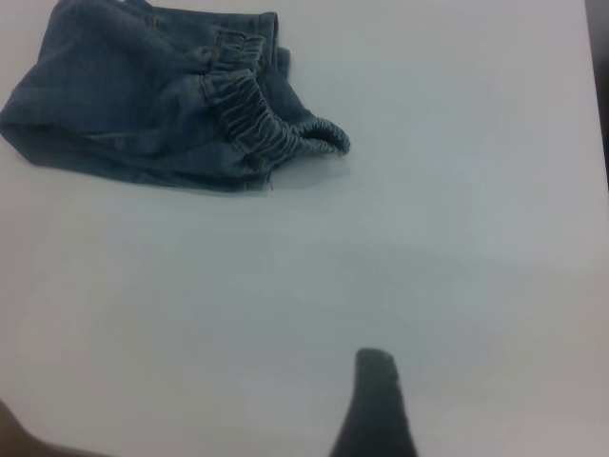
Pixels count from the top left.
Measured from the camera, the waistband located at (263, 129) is 46.5 cm away.
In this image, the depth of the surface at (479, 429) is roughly 40.6 cm.
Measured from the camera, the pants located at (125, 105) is 51.2 cm away.
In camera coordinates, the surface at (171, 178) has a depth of 51.5 cm.
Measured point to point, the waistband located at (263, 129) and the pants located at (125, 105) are 13.6 cm apart.
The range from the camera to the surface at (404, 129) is 56.1 cm.
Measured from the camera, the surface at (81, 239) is 48.5 cm away.
